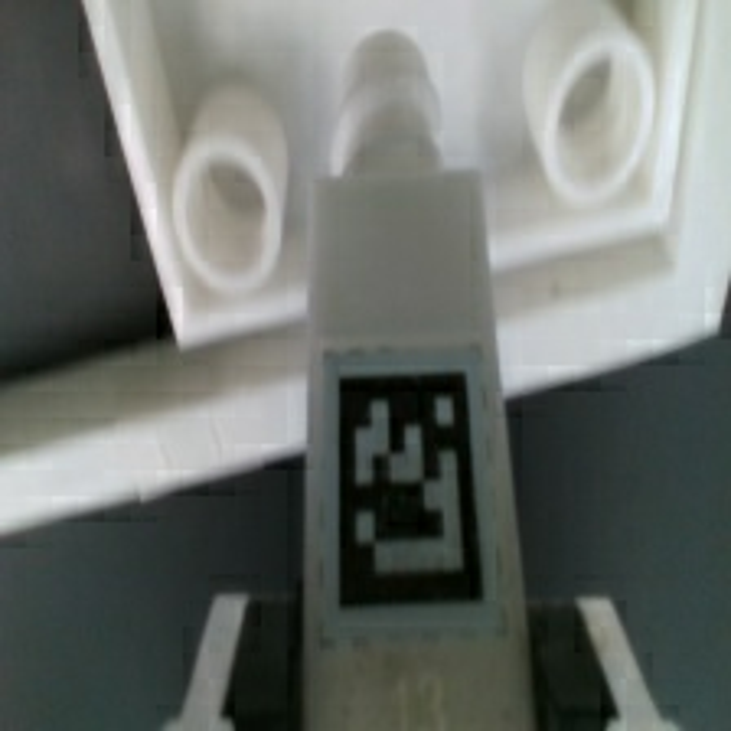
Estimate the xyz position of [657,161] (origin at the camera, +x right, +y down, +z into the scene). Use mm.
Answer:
(91, -35, 163)

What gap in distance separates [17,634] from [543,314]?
28.0 centimetres

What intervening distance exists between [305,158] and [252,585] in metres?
0.142

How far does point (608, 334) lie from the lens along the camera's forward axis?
18.6 centimetres

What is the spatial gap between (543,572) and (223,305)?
0.617ft

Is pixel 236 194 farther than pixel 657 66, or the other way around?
pixel 236 194

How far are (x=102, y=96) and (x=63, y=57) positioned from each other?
0.043 feet

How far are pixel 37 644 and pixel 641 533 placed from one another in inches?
12.63

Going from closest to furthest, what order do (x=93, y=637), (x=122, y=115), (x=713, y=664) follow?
(x=122, y=115), (x=93, y=637), (x=713, y=664)

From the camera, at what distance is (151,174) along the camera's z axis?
157 millimetres

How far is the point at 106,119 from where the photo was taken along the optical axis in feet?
0.582

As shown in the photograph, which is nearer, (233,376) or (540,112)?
(540,112)

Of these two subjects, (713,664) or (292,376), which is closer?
(292,376)

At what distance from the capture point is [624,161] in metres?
0.163

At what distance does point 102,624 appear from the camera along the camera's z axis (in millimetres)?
274

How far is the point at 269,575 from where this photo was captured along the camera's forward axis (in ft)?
0.876

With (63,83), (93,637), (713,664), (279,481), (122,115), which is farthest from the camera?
(713,664)

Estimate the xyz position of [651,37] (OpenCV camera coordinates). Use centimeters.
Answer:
(8.5, -5.5, 15.7)

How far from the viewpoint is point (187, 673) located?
0.294 m

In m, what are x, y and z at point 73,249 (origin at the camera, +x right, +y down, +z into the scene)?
(-0.112, -0.023, 0.195)

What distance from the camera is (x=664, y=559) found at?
0.277m

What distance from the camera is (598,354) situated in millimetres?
189

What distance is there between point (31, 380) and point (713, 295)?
262mm
